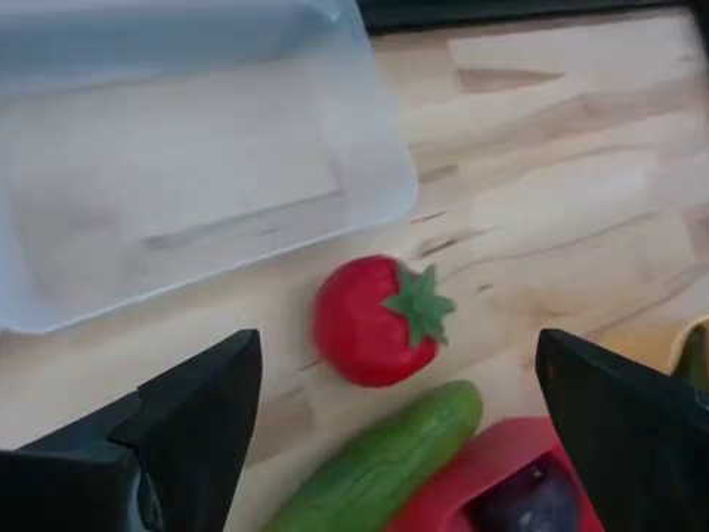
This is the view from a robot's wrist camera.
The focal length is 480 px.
Operator: How far is the green cucumber from where the picture was taken? No need to be exact. Reply in plain English.
Robot: Somewhere near 232 mm.
Operator: The round red toy tomato at 378,311: how wide? No need to be exact. Reply in plain English.
Robot: My estimate is 66 mm.
Operator: From this vantage point, how far off is the green calyx at 418,303? No need to be exact. Reply in plain English.
Robot: About 236 mm.
